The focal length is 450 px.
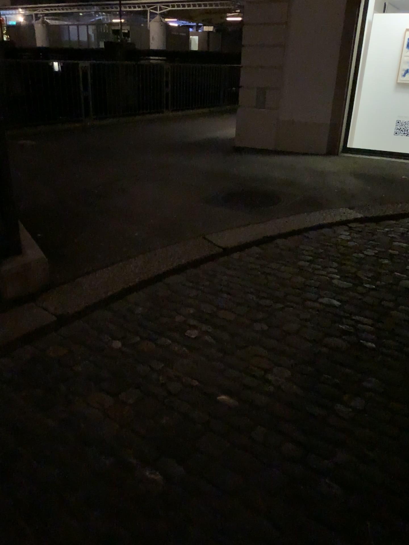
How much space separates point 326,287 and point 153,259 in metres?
1.22

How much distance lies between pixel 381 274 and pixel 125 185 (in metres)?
2.83

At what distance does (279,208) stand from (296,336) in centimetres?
219

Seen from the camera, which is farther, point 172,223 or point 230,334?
point 172,223

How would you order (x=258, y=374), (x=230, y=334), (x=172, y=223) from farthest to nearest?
(x=172, y=223) > (x=230, y=334) > (x=258, y=374)

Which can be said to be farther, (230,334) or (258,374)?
(230,334)

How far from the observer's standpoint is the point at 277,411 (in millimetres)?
1884

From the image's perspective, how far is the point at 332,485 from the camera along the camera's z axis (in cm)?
154

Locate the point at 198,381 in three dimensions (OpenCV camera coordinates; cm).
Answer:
(-3, 53, 208)

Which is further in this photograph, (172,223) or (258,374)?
(172,223)

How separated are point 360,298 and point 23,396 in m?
1.96

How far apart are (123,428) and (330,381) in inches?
36.9

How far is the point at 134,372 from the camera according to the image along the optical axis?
2.15 m

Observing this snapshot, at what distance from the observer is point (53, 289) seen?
9.23ft

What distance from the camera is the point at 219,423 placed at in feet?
5.96

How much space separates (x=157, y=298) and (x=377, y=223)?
228 centimetres

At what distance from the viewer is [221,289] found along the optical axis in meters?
2.93

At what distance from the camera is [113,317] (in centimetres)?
262

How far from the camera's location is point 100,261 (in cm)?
318

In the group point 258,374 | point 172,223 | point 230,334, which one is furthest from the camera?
point 172,223

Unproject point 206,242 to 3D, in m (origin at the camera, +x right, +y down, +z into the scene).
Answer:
(0.02, -0.19, 3.59)

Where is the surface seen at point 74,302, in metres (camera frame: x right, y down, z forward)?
(-0.77, 0.21, 2.70)

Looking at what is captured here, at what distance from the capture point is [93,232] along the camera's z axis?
3.63m
